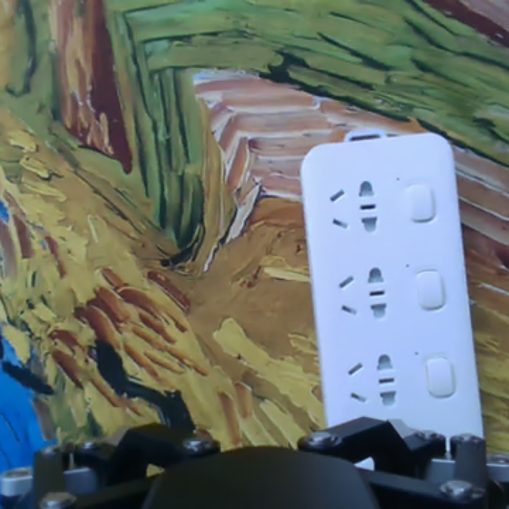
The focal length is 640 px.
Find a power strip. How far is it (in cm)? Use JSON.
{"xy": [393, 283], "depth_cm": 30.3}
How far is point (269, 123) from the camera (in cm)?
33.3
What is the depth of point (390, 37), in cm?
33.0
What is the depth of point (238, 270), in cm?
33.3
